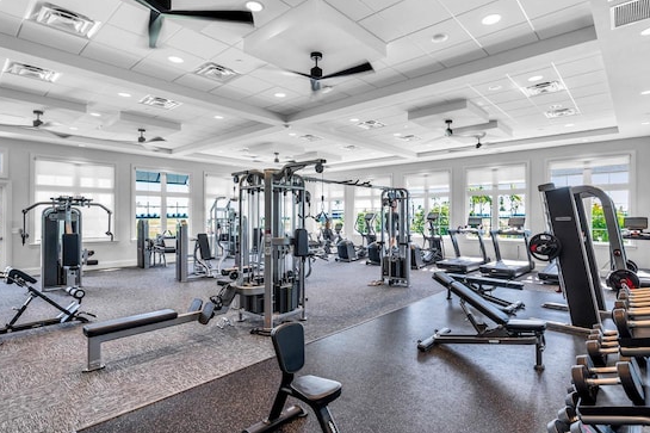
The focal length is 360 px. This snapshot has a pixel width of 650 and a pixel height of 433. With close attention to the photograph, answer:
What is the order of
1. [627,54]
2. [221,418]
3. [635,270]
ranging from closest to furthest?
[221,418] < [627,54] < [635,270]

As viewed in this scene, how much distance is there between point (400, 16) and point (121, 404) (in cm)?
400

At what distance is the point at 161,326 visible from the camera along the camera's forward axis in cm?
362

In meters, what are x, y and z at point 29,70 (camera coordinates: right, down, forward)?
(-3.84, -1.90, 4.96)

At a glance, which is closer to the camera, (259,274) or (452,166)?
(259,274)

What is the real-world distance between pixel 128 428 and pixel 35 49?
4.14m

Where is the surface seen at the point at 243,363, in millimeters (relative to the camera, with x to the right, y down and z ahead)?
(-728, 1332, 3334)

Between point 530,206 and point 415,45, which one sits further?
point 530,206

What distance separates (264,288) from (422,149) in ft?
23.3

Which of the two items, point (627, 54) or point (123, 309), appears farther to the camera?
point (123, 309)

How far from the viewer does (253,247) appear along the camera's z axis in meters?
5.26

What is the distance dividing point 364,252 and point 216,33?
8013mm

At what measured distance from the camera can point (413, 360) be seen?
3296 mm

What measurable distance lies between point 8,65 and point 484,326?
6.44 m

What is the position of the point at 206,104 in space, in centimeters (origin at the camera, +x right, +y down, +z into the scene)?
(-183, -176, 579)

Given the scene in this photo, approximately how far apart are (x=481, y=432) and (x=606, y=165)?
840cm

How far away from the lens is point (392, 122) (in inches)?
284

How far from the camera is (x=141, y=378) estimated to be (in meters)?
3.08

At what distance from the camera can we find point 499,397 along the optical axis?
2.59m

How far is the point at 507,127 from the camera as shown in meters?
7.24

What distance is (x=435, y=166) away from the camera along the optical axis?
10896 mm

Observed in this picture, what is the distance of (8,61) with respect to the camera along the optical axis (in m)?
4.69

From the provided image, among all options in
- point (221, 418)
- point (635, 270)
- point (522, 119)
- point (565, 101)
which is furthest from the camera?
point (522, 119)
